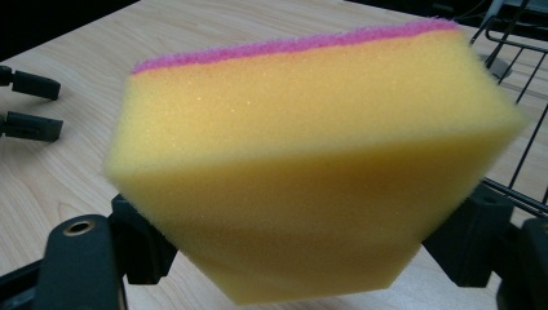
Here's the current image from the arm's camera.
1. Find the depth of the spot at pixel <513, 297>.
6 centimeters
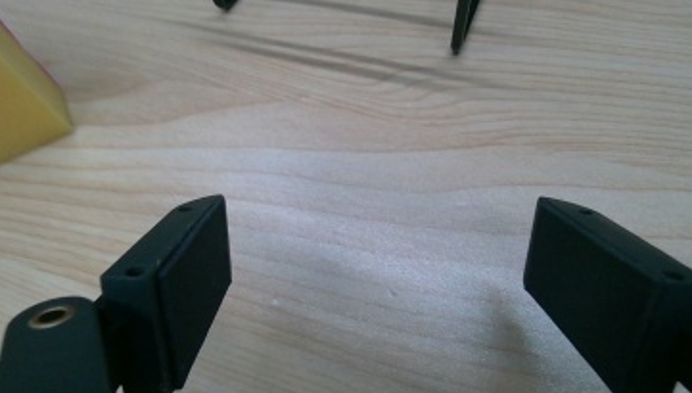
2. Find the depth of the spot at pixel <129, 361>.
6 centimeters
